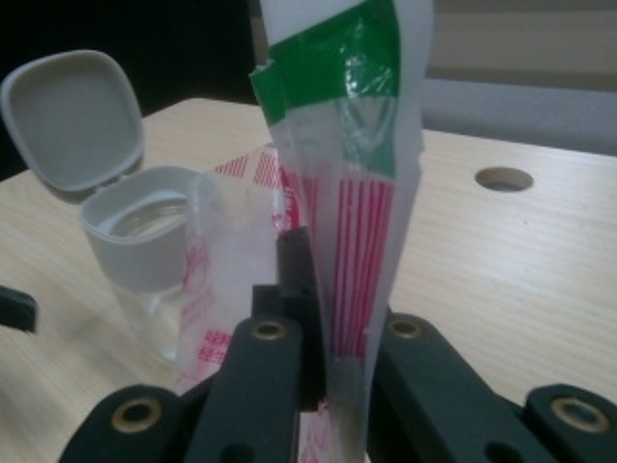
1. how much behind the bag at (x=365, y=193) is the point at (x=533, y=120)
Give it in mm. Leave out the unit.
1938
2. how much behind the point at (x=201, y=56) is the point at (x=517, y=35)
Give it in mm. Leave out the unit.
226
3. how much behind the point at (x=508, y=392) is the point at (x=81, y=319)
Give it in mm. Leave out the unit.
76
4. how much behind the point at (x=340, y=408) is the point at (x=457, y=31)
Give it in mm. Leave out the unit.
1472
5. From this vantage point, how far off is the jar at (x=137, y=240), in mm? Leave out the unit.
208
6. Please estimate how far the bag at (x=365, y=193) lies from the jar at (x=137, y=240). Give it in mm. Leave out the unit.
176
